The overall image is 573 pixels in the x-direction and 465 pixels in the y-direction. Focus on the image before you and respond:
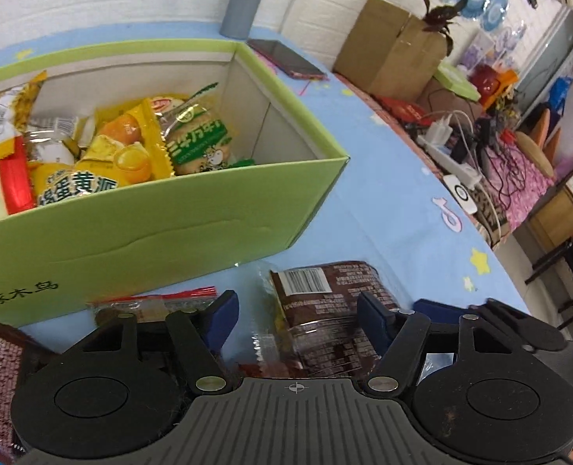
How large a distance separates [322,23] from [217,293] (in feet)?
2.36

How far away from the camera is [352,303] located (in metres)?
0.15

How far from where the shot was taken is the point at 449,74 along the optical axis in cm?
76.9

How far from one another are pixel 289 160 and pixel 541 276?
269.2cm

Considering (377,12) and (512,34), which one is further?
(512,34)

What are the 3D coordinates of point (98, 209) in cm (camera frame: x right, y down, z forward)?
(-6.8, -0.8, 9.0)

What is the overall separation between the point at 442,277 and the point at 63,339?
0.31 meters

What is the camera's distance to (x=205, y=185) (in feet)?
0.36

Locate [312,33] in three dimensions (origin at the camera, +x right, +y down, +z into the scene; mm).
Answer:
(60, -506, 616)

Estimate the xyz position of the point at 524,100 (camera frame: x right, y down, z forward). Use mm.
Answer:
(1984, -1120, 1652)

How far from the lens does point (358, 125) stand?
0.37 metres

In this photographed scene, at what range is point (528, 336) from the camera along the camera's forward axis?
0.451ft

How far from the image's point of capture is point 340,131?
1.139 ft

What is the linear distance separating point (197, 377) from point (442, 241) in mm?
300

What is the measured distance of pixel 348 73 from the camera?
2.316 feet

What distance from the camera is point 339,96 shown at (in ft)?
1.37

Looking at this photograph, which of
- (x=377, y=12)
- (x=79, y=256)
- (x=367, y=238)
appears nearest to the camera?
(x=79, y=256)

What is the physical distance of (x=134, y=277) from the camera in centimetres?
13.9

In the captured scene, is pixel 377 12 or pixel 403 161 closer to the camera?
pixel 403 161

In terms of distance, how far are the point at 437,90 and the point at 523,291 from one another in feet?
5.76

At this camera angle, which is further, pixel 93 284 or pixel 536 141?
pixel 536 141

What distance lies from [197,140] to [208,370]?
6.23 inches

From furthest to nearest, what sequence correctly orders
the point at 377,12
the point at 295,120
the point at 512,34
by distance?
the point at 512,34 > the point at 377,12 > the point at 295,120
